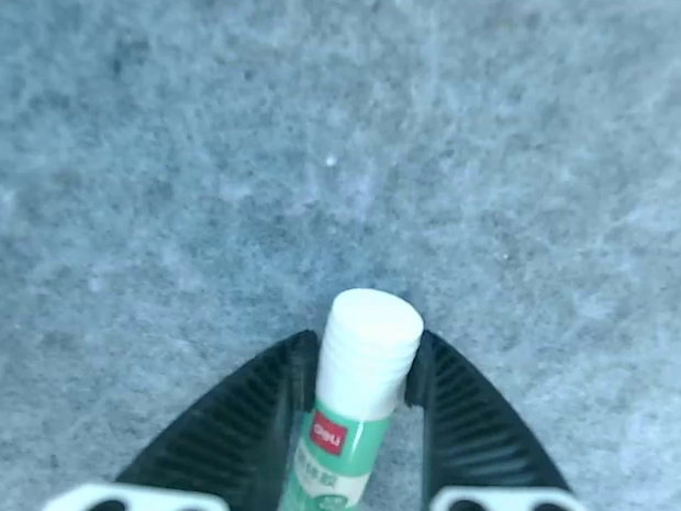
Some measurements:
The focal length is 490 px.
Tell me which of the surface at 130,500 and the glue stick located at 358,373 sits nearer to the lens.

the surface at 130,500

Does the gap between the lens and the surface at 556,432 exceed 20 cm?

no

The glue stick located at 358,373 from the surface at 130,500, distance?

around 5.2 cm

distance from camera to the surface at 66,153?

around 12.2 cm

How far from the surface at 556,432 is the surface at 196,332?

around 10.7 cm

